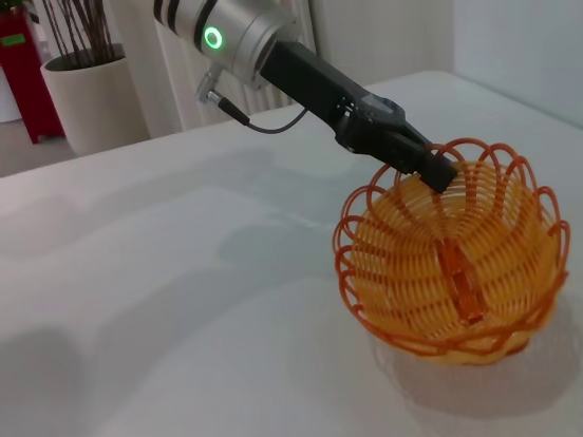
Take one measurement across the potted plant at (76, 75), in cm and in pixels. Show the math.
Actual span: about 22.8 cm
Opposite edges: (46, 85), (125, 60)
Span in pixels = sqrt((125 - 46)^2 + (85 - 60)^2) = 83 px
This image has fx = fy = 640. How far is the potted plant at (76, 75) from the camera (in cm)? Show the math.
Distance from the camera = focal length * actual span / span in pixels = 640 * 22.8 / 83 = 175.8 cm
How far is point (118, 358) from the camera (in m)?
0.42
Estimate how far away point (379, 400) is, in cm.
36.0
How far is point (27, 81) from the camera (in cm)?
264.7
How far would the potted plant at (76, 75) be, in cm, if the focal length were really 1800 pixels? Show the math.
Distance from the camera = focal length * actual span / span in pixels = 1800 * 22.8 / 83 = 494.5 cm
